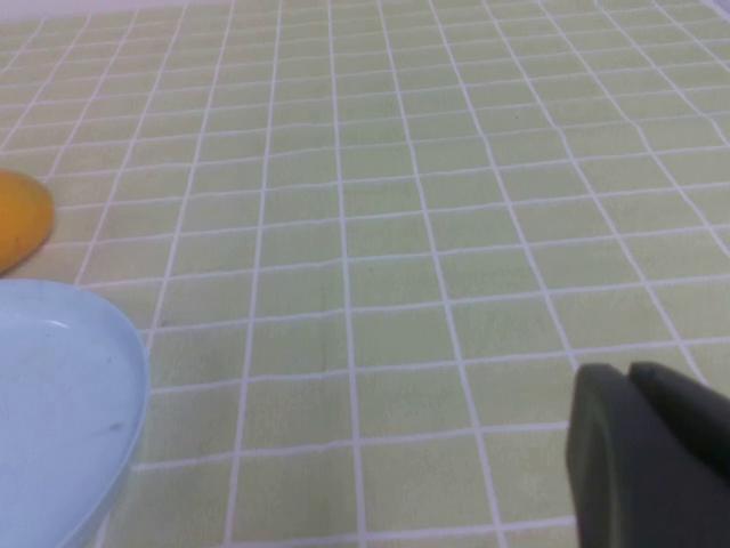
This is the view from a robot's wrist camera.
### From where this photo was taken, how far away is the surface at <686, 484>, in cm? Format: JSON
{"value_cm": 8.0}

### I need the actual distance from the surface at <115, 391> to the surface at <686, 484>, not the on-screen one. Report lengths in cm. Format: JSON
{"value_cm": 27.6}

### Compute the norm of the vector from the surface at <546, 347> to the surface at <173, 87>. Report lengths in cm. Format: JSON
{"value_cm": 39.4}

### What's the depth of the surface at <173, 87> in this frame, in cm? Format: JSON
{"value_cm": 57.2}

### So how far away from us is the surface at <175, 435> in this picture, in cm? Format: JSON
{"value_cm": 30.1}

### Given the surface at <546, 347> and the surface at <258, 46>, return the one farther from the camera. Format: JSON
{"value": "surface at <258, 46>"}

